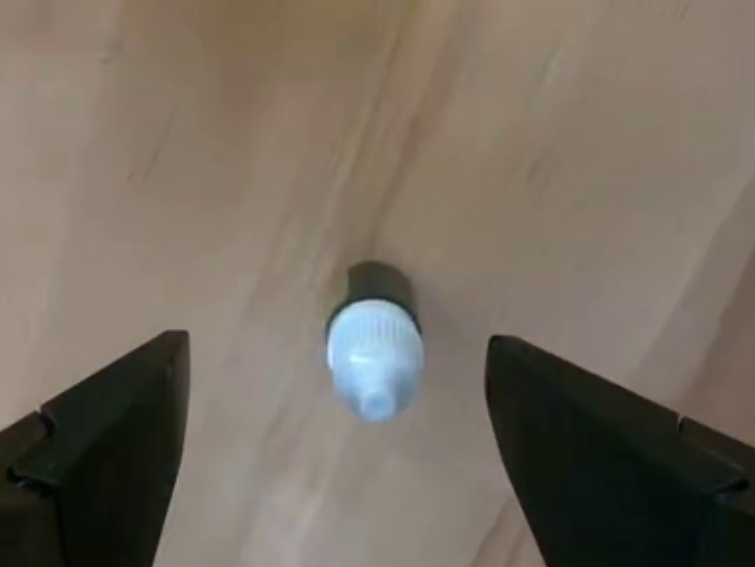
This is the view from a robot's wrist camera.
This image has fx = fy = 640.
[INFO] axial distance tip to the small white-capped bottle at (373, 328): 0.5 centimetres
